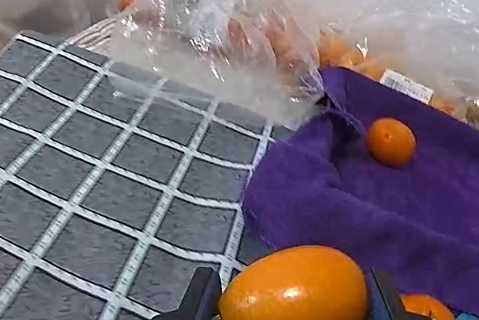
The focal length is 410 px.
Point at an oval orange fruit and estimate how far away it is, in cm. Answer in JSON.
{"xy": [294, 302], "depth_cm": 9.9}
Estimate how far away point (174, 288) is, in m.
0.175
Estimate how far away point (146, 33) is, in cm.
29.9
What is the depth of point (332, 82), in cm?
33.7
